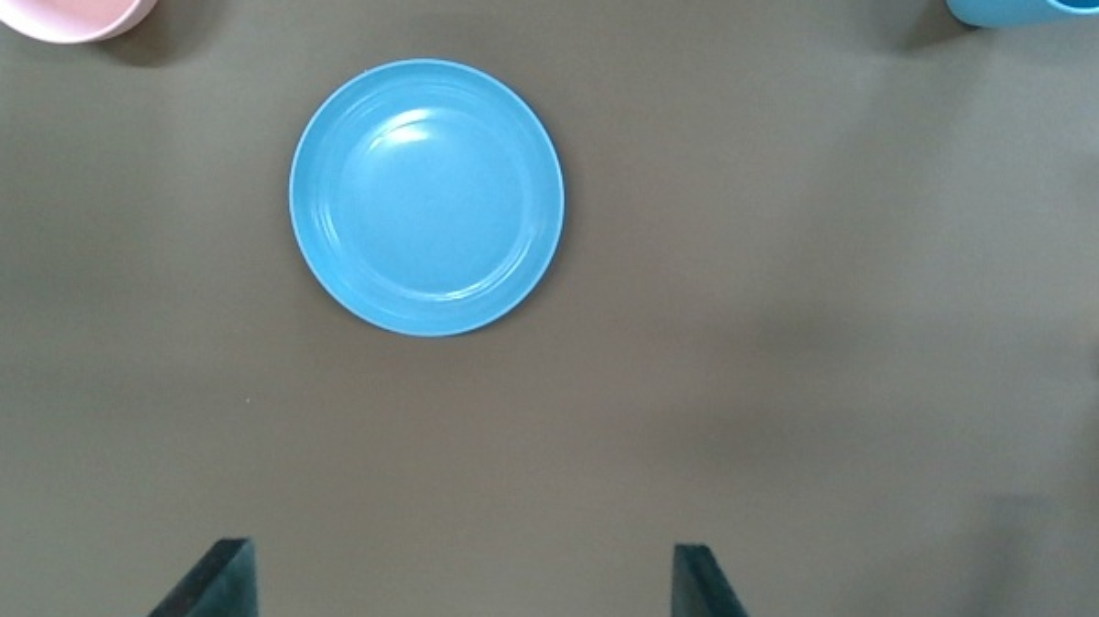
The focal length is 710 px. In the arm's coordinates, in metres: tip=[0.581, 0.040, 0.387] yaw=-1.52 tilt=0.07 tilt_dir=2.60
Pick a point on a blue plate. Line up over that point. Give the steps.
Blue plate: at (425, 182)
Spot straight below the gripper: (516, 299)
Gap right in the picture ~ -0.066 m
Gap up in the picture ~ 0.086 m
Picture right, in the arm's axes = (cos(yaw), sin(yaw)) = (cos(-1.52), sin(-1.52)) = (0.051, -0.999)
Picture up, in the arm's axes = (-sin(yaw), cos(yaw)) = (0.999, 0.051)
Move = gap right * picture right + gap up * picture up = -0.066 * (0.051, -0.999) + 0.086 * (0.999, 0.051) = (0.083, 0.070) m
Target = tip + move = (0.581, 0.040) + (0.083, 0.070) = (0.664, 0.110) m
Distance to move = sqrt(0.083**2 + 0.070**2) = 0.109 m
Lined up before the move (within 0.02 m)? 0.109 >= 0.02, so no
